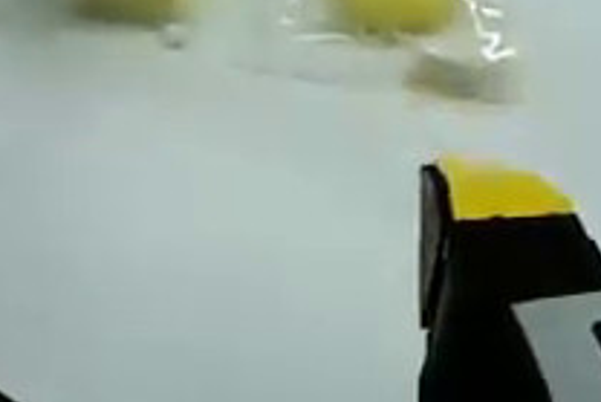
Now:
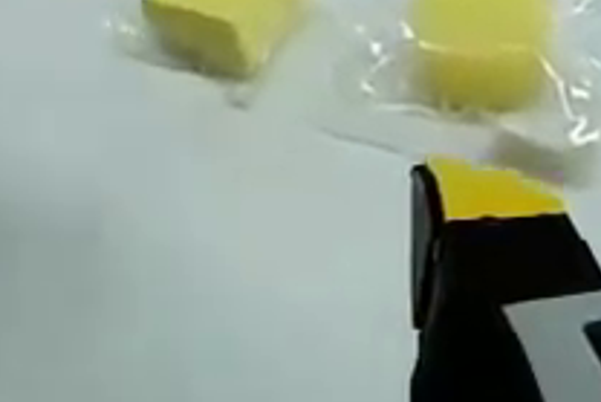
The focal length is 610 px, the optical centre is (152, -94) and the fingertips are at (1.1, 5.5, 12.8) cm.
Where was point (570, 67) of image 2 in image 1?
out of view
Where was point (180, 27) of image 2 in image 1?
out of view
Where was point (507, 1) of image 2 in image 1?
out of view
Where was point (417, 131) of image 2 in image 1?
[335, 58]
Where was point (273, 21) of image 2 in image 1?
out of view
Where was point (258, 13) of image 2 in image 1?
out of view
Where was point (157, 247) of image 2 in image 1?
[99, 188]
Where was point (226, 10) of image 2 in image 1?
out of view
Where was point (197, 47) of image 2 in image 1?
out of view
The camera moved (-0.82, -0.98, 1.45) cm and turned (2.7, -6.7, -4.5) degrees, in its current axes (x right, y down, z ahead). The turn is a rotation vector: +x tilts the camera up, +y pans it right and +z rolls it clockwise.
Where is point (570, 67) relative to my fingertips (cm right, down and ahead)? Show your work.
Match in image 1: out of view, so can't triangulate
Depth ~ 24.6 cm
Right of the camera ~ 21.0 cm
Down from the camera ~ 8.1 cm
From the fingertips = (right, down, depth) - fingertips = (21.0, 8.1, 24.6) - (1.1, 5.5, 12.8) = (19.9, 2.6, 11.8) cm
Would closing now pinch that exact spot? no
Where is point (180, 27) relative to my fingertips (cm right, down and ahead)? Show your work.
Match in image 1: out of view, so can't triangulate
Depth ~ 37.1 cm
Right of the camera = (x - centre x) * depth / focal length = (180 - 152) * 37.1 / 610 = 1.7 cm
Down from the camera = (y - centre y) * depth / focal length = (27 - (-94)) * 37.1 / 610 = 7.4 cm
From the fingertips = (right, down, depth) - fingertips = (1.7, 7.4, 37.1) - (1.1, 5.5, 12.8) = (0.6, 1.9, 24.3) cm
Would closing now pinch that exact spot? no
